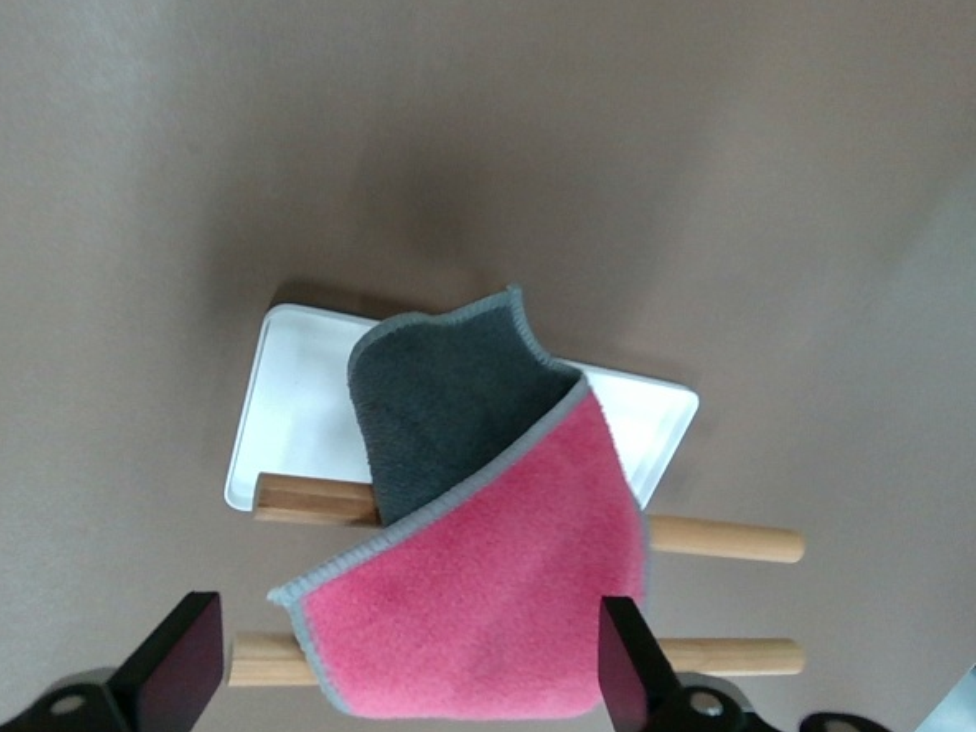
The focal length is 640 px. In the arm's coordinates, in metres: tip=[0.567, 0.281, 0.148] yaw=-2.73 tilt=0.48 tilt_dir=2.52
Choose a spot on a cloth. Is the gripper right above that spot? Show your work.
Cloth: at (482, 599)
Where the gripper would land: (380, 486)
Error right in the picture ~ 0.025 m
Error up in the picture ~ -0.030 m
Picture right, in the arm's axes = (cos(yaw), sin(yaw)) = (cos(-2.73), sin(-2.73)) = (-0.916, -0.400)
Picture up, in the arm's axes = (-sin(yaw), cos(yaw)) = (0.400, -0.916)
Move = error right * picture right + error up * picture up = 0.025 * (-0.916, -0.400) + (-0.030) * (0.400, -0.916) = (-0.035, 0.017) m
Goal = tip + move = (0.567, 0.281) + (-0.035, 0.017) = (0.532, 0.298) m
Length of the move = sqrt((-0.035)**2 + 0.017**2) = 0.039 m
Lined up (within 0.02 m)? 0.039 >= 0.02, so no
